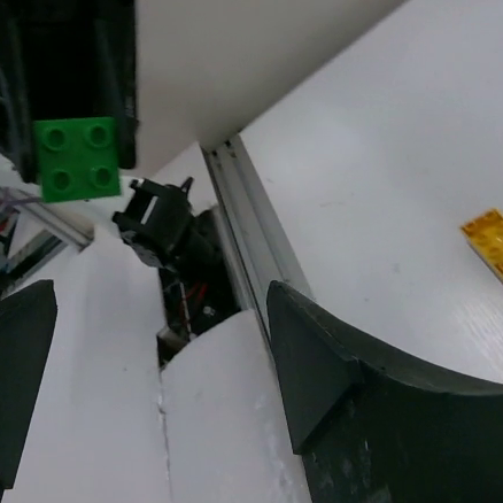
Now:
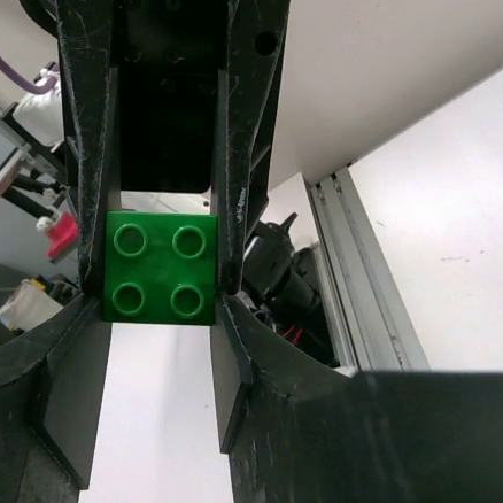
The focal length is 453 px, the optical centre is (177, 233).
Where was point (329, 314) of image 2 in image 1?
[229, 267]
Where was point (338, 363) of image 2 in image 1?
[239, 308]
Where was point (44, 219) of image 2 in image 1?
out of view
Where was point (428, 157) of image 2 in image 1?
[307, 118]
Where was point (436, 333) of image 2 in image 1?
[319, 269]
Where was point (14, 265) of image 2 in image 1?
out of view
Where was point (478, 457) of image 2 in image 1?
on the gripper
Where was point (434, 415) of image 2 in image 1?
on the gripper
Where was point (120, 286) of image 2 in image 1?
moved
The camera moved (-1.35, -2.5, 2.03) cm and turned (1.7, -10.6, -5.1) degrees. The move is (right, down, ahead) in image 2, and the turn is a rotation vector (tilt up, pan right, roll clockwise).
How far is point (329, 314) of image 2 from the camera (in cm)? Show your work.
In image 1: (229, 267)
Lens distortion: small
With the camera's turn undone = (229, 267) rotated by (-1.7, 10.6, 5.1) degrees = (313, 291)
Parallax in y = 291 - 314 = -23 px
Pixels from centre = 291 - 233 = 58 px
Depth = (focal length × move down - pixels from centre × move ahead) / parallax = (453 × (-2.5) - 58 × 2.03) / (-23) = (-1132.5 - 117.74) / (-23) = -1250.24 / (-23) = 54.4 cm
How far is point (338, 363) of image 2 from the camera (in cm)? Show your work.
In image 1: (239, 308)
Lens distortion: small
With the camera's turn undone = (239, 308) rotated by (-1.7, 10.6, 5.1) degrees = (320, 335)
Parallax in y = 335 - 363 = -28 px
Pixels from centre = 335 - 233 = 102 px
Depth = (focal length × move down - pixels from centre × move ahead) / parallax = (453 × (-2.5) - 102 × 2.03) / (-28) = (-1132.5 - 207.06) / (-28) = -1339.56 / (-28) = 47.8 cm
